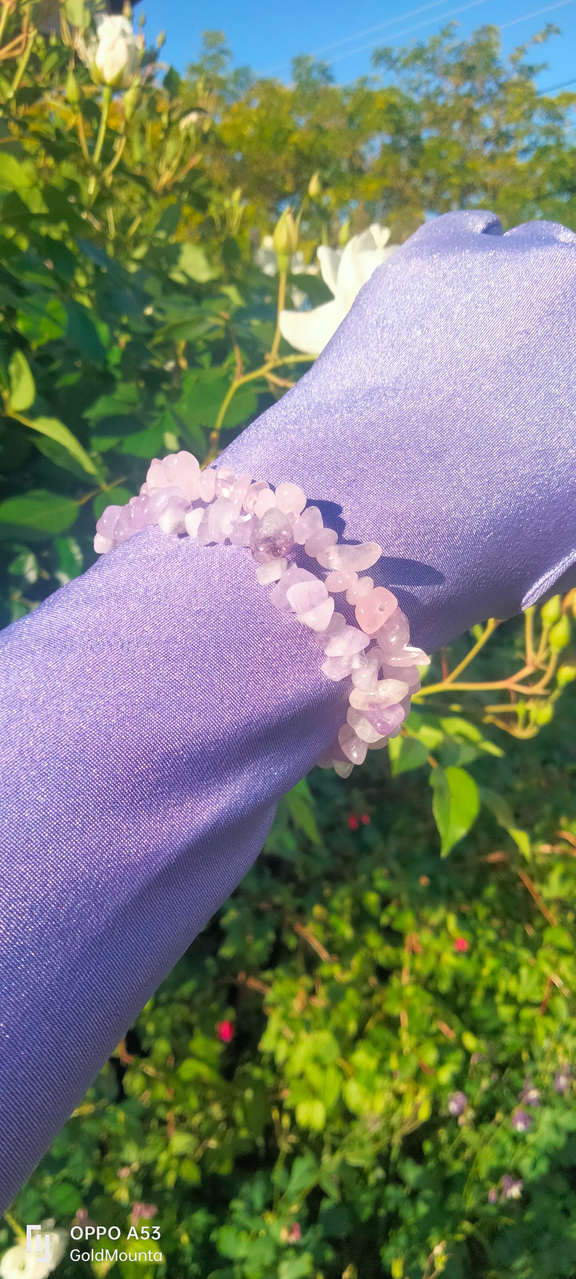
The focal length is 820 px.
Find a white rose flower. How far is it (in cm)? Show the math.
Position in the image: (341, 285)
Edge pixels: (295, 347), (382, 226)
Span in pixels = sqrt((382 - 295)^2 + (347 - 226)^2) = 149 px
Physical span: about 5.6 cm
Distance from the camera = focal length * physical span / span in pixels = 820 * 5.6 / 149 = 30.8 cm
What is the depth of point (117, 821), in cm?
18.0
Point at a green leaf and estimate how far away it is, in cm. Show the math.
Position in the image: (453, 805)
Edge pixels: (446, 856), (453, 768)
Span in pixels = sqrt((453 - 446)^2 + (856 - 768)^2) = 88 px
Physical span: about 3.4 cm
Distance from the camera = focal length * physical span / span in pixels = 820 * 3.4 / 88 = 31.7 cm
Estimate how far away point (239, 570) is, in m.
0.21
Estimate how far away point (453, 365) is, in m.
0.23
